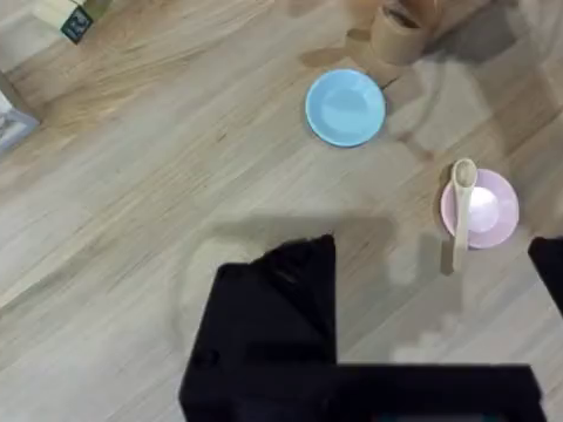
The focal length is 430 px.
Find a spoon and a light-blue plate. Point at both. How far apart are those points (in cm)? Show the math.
Spoon: pixel (463, 168), depth ≈ 42.4 cm
Light-blue plate: pixel (344, 97), depth ≈ 43.1 cm
Offset across the image ≈ 13.9 cm
Depth offset = 43.1 - 42.4 = 0.7 cm
Total distance = sqrt(offset across the image^2 + depth offset^2) = sqrt(13.9^2 + 0.7^2) = 13.9 cm
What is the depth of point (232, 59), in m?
0.430
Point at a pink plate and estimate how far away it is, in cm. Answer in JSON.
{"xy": [495, 209], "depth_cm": 42.8}
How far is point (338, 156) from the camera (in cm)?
42.7
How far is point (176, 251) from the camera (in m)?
0.402
